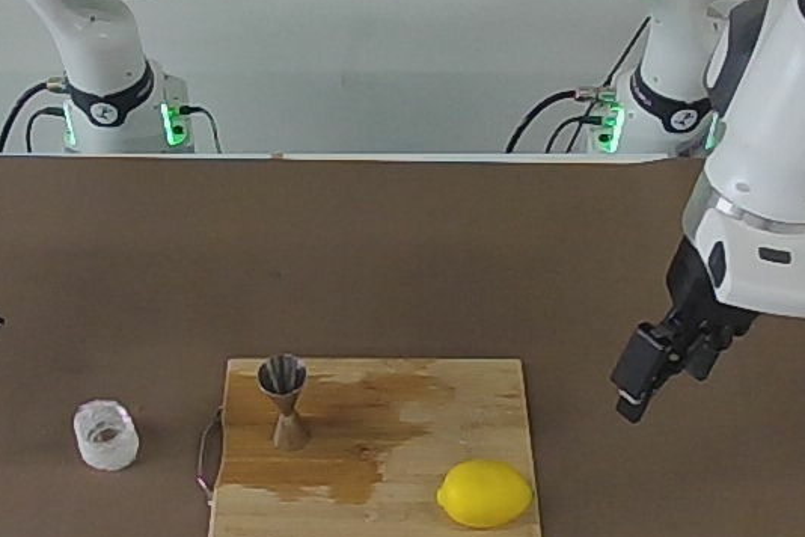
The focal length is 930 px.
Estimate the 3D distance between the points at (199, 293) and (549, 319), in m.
0.418
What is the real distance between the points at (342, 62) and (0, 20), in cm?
67.0
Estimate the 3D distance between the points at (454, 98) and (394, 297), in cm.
97.7
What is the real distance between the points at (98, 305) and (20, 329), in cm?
9.2
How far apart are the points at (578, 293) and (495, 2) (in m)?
0.882
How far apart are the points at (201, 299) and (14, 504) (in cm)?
31.2
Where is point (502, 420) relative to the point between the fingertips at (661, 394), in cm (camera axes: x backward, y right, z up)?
-20.2, -10.7, -4.2
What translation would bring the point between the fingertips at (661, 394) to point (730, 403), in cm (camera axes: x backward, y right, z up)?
-23.5, 14.9, -2.7
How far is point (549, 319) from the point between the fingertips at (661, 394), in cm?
31.7
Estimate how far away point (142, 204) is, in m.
1.199
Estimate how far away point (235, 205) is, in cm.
119.5
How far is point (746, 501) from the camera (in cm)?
95.3
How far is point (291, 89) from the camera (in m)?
1.944
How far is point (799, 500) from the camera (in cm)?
95.5
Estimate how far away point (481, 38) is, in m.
1.851
